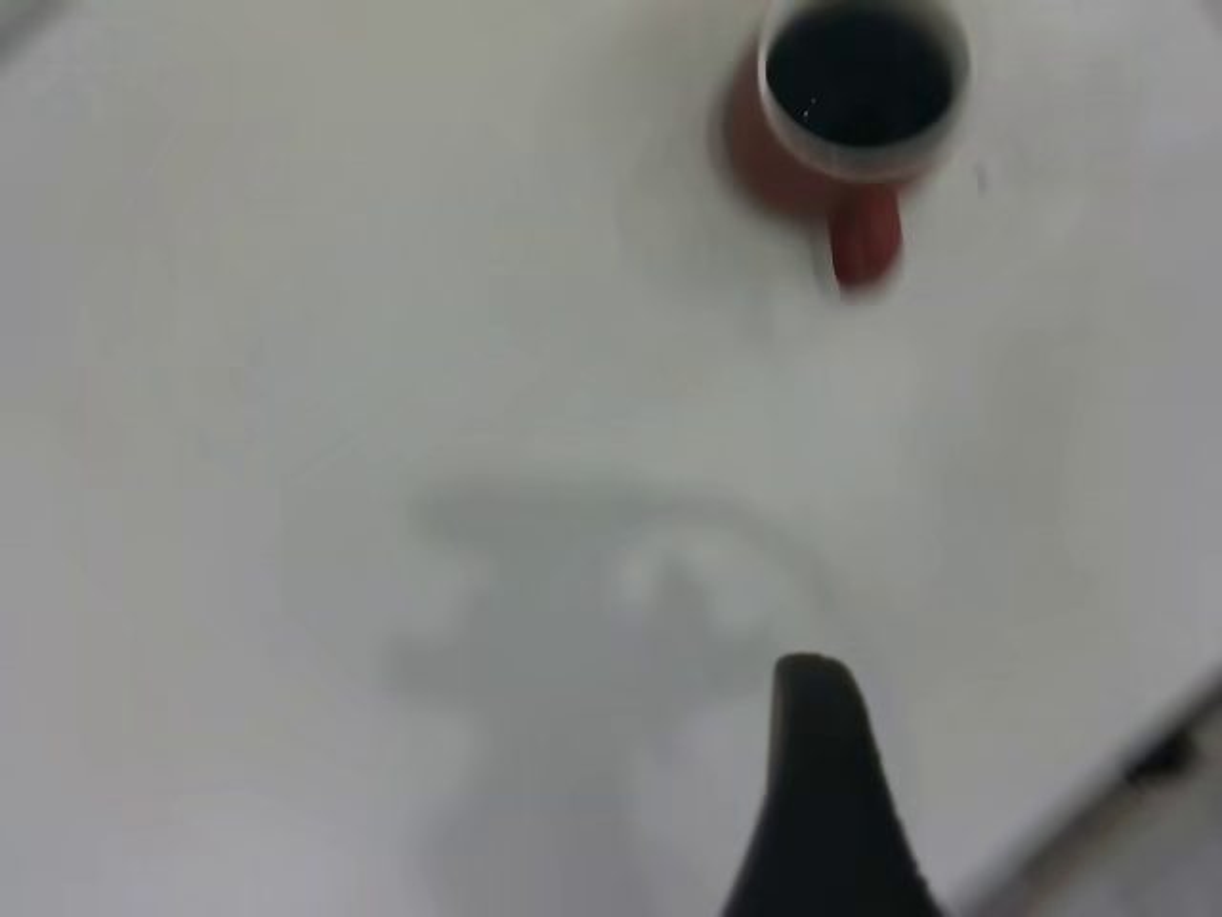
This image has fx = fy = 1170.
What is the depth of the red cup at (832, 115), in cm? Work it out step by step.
Actual span ≈ 8.5 cm
Opposite edges: (737, 72), (935, 161)
Span in the image = √((935 - 737)² + (161 - 72)²) = 217 px
Depth = focal length × actual span / span in the image = 1170 × 8.5 / 217 = 45.8 cm
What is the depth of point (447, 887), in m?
0.527
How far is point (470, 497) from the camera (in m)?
0.527
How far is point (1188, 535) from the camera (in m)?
0.532
